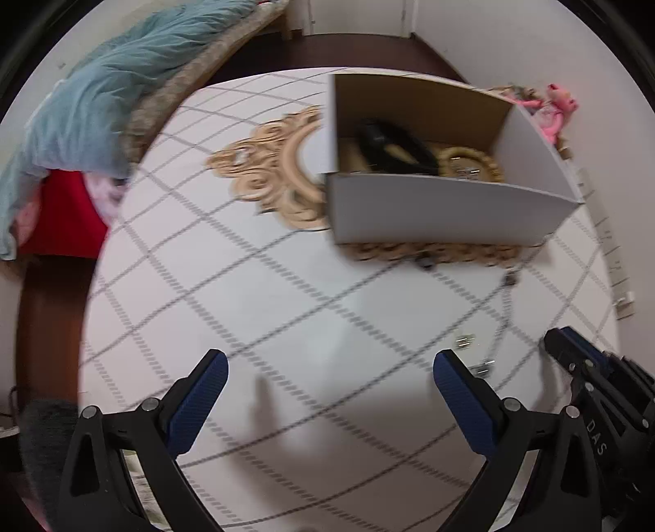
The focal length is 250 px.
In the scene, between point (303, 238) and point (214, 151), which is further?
point (214, 151)

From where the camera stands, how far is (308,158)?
0.678 ft

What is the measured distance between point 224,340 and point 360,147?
7.34 inches

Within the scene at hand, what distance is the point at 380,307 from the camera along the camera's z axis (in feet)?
0.52

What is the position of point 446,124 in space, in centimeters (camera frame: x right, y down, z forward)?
(11.0, -14.4, 18.4)

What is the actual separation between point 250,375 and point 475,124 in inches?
11.22

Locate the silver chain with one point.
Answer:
[502, 327]

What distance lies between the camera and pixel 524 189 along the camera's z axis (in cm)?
10.4

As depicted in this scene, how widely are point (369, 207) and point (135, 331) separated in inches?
7.82

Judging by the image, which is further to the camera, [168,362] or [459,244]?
[459,244]

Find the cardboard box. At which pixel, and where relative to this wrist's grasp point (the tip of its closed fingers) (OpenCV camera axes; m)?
(442, 213), offset (0.067, -0.073, 0.003)

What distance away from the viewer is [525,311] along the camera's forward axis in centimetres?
15.1

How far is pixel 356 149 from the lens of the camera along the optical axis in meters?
0.20

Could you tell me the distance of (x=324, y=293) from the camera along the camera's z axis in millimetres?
163

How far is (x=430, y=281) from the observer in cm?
16.3

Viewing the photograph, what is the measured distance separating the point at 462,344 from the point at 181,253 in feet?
0.72

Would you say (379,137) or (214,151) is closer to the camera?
(379,137)

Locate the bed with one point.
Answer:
[94, 94]

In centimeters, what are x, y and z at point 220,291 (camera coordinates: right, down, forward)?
(-7.7, 1.0, 16.6)

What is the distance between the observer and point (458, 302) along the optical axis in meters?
0.16
